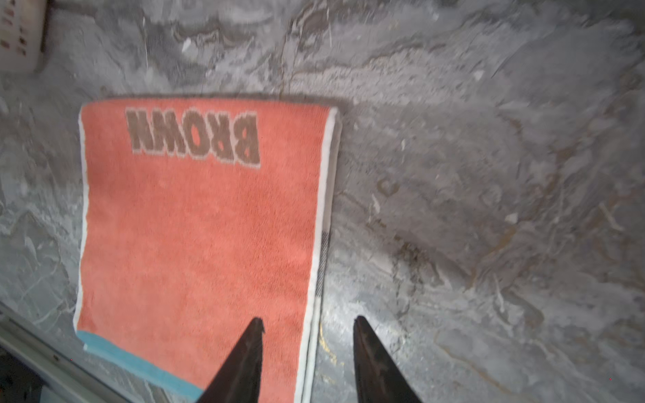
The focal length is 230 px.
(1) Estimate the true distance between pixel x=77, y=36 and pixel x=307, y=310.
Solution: It's about 37.1 cm.
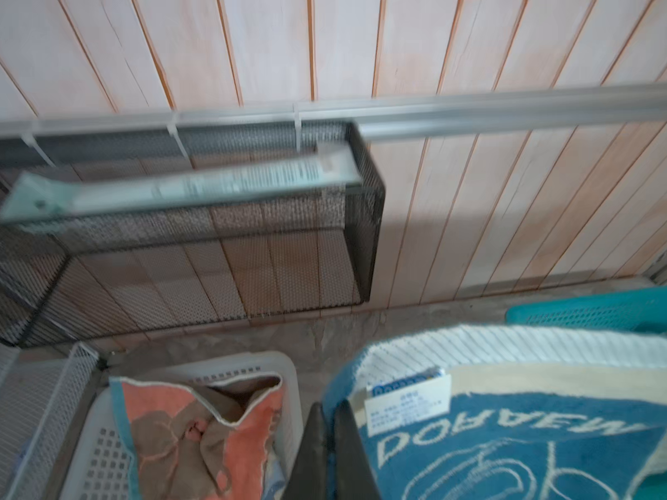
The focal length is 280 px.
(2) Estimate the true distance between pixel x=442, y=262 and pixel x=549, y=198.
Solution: It's about 18.9 cm.
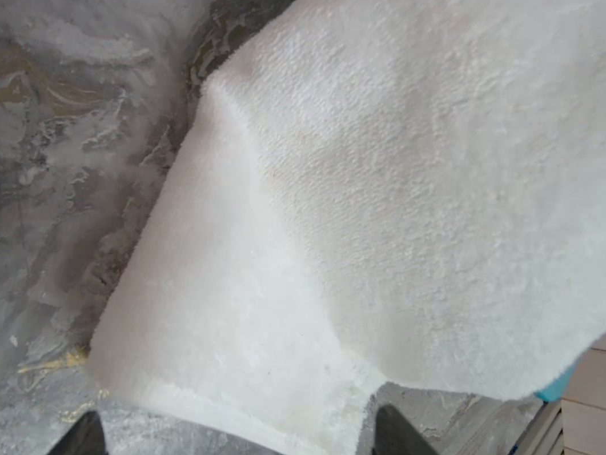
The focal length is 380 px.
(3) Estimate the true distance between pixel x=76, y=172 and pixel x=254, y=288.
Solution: It's about 8.2 cm.
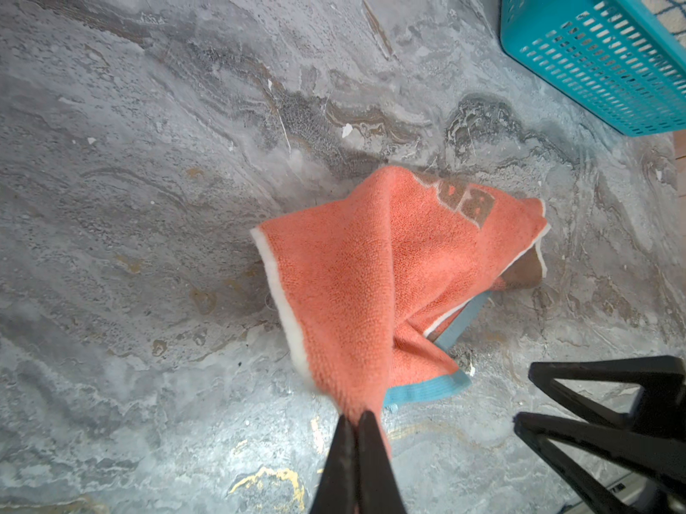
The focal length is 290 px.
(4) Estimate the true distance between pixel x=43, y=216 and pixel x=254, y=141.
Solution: It's about 11.8 cm.
